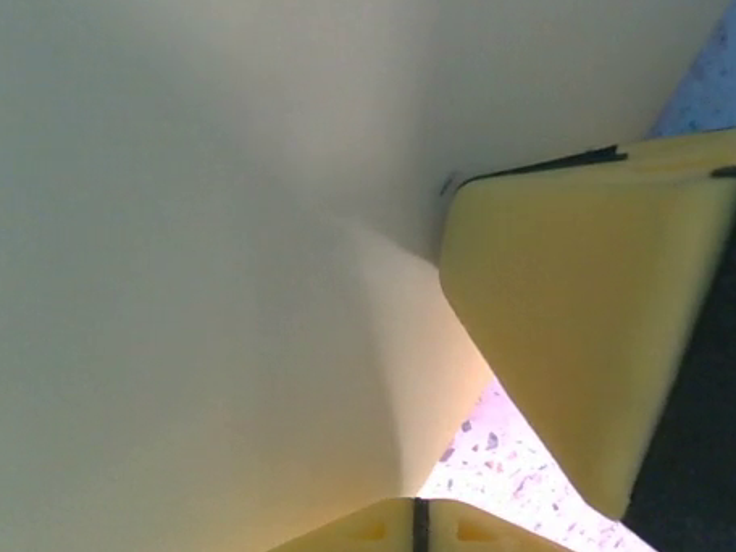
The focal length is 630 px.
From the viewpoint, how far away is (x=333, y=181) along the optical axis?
84mm

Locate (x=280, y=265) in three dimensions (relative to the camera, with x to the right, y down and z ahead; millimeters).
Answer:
(-11, -1, 84)

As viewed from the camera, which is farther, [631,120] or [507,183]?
[631,120]

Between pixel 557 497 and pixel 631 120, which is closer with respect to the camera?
pixel 631 120

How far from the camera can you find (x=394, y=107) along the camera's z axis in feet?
0.278

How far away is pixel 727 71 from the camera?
110 mm

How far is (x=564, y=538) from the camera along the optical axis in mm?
131

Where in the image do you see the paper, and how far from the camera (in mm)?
[141, 239], 76 mm

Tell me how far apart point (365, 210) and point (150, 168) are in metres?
0.028

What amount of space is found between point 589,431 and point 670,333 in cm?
1.3

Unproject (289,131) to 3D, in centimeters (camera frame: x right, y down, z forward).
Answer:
(-1.0, -1.8, 8.0)

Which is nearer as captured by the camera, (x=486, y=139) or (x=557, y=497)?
(x=486, y=139)

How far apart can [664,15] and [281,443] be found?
9.0cm

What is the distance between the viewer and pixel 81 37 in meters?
0.068

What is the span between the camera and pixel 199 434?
0.283 feet

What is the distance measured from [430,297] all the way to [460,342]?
0.43 inches

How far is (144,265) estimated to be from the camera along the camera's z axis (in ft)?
0.254

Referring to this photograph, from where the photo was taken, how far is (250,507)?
0.093m
